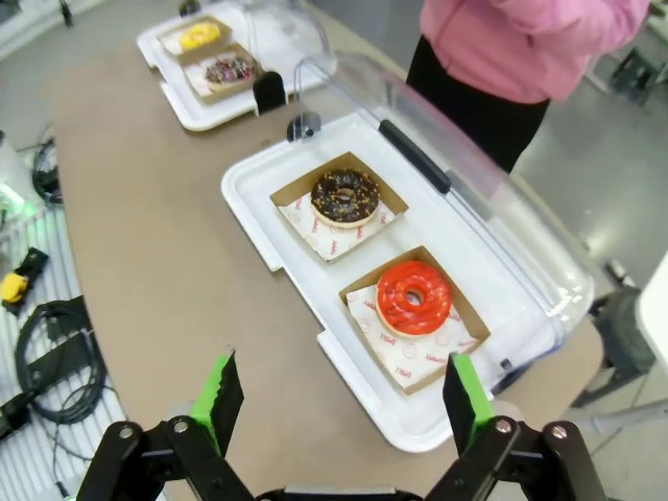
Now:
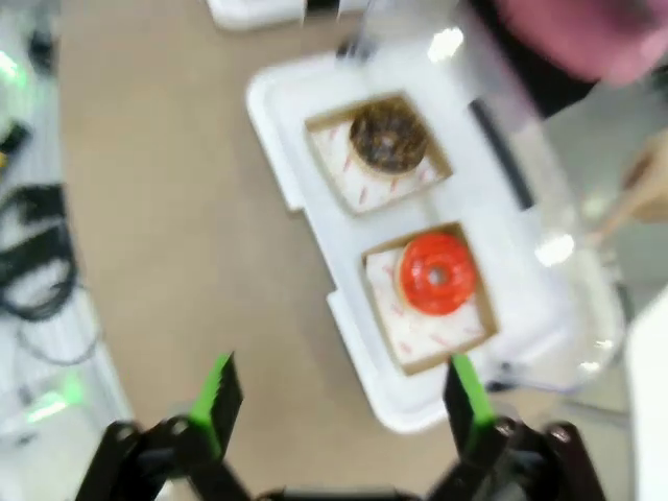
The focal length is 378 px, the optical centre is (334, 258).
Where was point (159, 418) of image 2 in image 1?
hidden
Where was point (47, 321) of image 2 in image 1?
[81, 423]
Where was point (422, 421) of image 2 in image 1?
[434, 439]
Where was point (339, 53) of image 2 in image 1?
[289, 135]
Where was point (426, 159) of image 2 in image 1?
[381, 203]
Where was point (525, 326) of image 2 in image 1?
[520, 325]
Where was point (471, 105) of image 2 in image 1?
[379, 131]
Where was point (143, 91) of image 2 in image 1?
[136, 201]
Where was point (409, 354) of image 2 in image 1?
[409, 377]
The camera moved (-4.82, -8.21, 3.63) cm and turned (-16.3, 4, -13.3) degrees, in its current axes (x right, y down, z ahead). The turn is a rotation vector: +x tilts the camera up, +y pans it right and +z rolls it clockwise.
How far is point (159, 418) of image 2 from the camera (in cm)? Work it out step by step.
Match in image 1: hidden, so can't triangulate
Estimated depth: about 36.3 cm
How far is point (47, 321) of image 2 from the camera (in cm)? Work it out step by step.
Match in image 1: (81, 423)
Lens distortion: too large to triangulate
Estimated depth: about 47.5 cm
